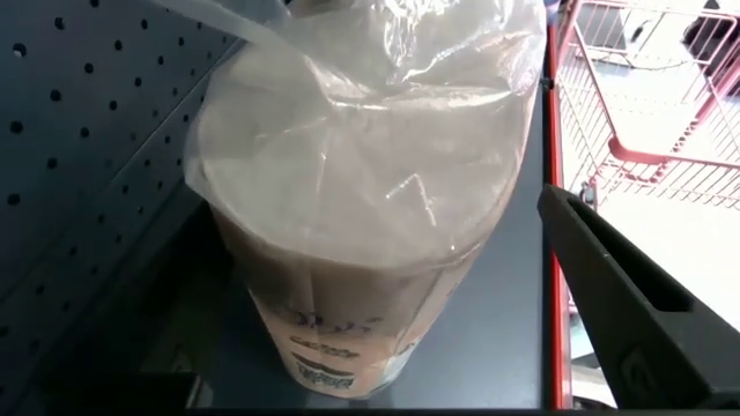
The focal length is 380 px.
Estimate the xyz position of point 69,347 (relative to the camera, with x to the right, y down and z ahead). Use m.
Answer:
(-0.185, 0.081, 0.229)

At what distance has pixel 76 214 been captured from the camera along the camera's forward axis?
221mm

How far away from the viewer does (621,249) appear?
95mm

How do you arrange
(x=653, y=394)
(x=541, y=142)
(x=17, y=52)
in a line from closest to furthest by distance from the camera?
1. (x=653, y=394)
2. (x=17, y=52)
3. (x=541, y=142)

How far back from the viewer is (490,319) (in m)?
0.247

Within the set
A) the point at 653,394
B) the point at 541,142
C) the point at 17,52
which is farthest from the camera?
the point at 541,142

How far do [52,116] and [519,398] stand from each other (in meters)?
0.302

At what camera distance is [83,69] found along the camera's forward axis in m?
0.204

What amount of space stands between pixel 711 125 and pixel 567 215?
1.105 metres

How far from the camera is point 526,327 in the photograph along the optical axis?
0.249 metres

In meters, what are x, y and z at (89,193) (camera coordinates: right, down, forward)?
(-0.171, -0.013, 0.227)

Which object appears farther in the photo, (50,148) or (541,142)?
(541,142)

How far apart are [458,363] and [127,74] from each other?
0.886ft

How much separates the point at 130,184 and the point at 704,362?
297mm

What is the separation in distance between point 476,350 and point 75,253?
0.828 ft

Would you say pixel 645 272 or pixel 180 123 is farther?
pixel 180 123

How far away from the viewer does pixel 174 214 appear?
28.8 centimetres

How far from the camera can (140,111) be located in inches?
9.79

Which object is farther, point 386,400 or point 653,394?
point 386,400

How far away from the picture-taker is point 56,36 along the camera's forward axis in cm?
18.6

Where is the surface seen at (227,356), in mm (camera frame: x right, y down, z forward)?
(-88, 85, 228)

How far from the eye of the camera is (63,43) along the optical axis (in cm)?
19.0

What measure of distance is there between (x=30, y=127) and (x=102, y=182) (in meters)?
0.054
